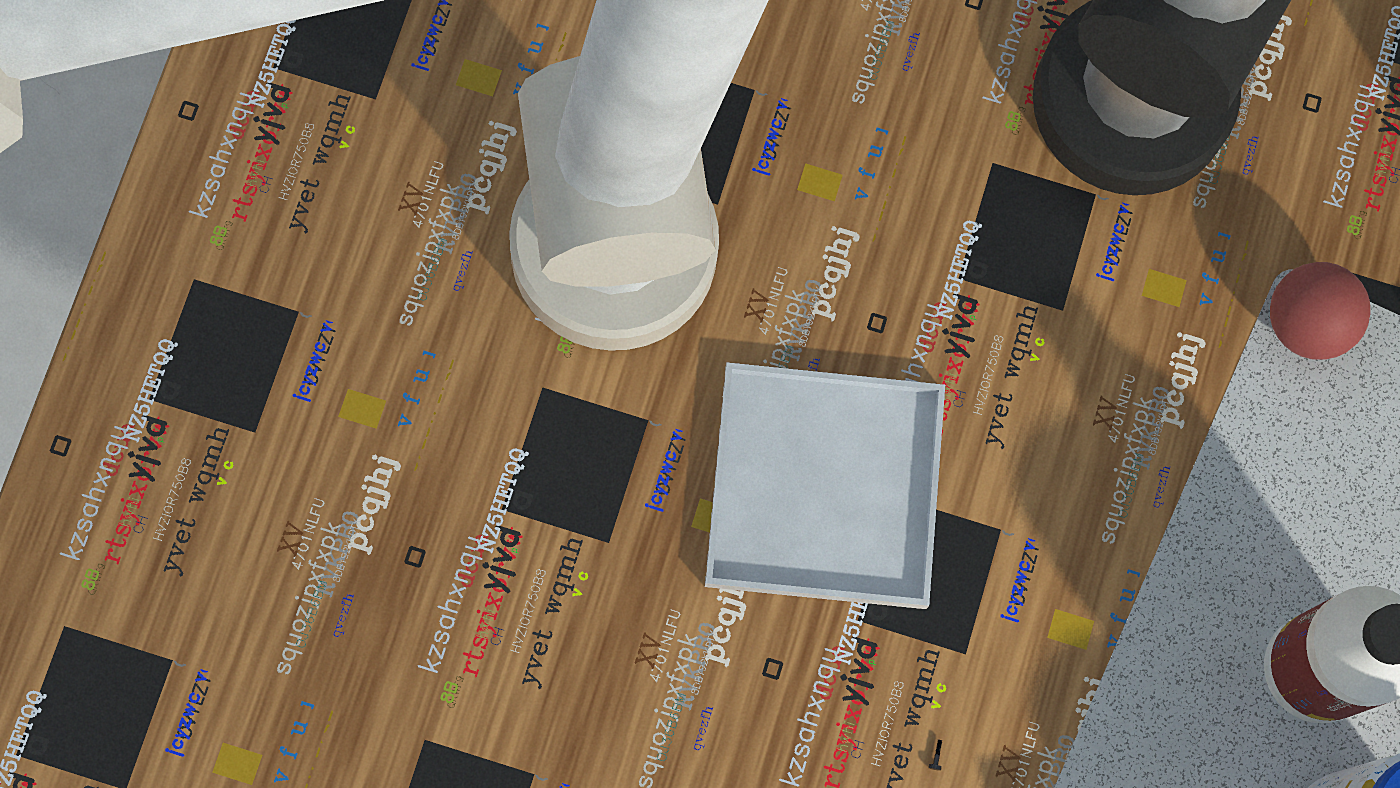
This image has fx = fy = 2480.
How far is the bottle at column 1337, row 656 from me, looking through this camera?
approximately 1.31m
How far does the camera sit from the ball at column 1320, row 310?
approximately 1.41m
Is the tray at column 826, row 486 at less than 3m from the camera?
yes
